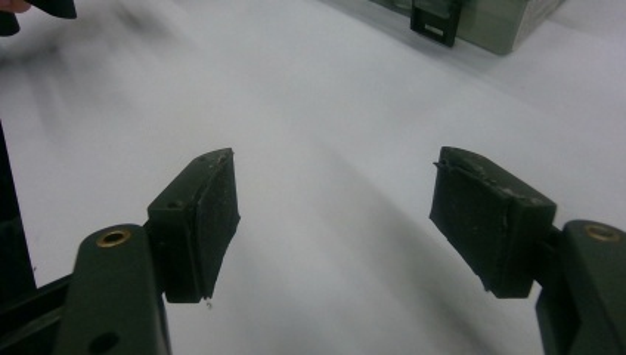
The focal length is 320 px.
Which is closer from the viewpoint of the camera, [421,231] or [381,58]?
[421,231]

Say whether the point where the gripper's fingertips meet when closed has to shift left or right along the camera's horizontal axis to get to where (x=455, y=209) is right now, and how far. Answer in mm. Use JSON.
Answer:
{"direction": "right", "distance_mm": 31}

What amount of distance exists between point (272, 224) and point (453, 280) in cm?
8.0

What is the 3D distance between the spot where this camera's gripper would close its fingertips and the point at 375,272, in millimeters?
39

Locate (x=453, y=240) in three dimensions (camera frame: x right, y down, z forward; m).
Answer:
(0.040, 0.018, 0.091)

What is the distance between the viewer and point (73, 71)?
10.72 inches

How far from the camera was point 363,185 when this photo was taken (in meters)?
0.148

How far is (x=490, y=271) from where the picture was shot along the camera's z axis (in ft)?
0.251

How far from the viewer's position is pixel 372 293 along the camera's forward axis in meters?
0.125

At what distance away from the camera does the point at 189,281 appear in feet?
0.238

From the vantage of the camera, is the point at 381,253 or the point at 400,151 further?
the point at 400,151

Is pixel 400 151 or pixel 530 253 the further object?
pixel 400 151

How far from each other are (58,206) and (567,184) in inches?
10.54

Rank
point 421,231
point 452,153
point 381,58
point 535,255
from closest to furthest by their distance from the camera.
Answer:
point 535,255 < point 452,153 < point 421,231 < point 381,58

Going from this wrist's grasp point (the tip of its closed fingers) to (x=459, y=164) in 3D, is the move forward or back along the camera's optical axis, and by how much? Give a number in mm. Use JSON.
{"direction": "back", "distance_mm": 25}

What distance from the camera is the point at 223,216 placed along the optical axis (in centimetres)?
8.9

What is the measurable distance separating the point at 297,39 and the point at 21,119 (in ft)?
0.770

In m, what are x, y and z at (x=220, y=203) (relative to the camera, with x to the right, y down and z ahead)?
(-0.025, 0.007, 0.086)

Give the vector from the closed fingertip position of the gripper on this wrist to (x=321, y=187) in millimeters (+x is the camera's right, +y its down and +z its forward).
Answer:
(-5, -2, 41)

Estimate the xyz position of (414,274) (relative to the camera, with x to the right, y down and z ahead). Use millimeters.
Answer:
(39, 37, 124)

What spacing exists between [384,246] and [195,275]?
82mm

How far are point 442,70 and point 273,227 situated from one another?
0.118 meters

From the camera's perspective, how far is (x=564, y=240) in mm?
65

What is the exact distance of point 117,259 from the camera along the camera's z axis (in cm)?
6.1

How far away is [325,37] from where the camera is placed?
8.08 inches

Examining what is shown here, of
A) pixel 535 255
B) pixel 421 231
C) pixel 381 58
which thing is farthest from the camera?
pixel 381 58

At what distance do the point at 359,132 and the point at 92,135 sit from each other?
188mm
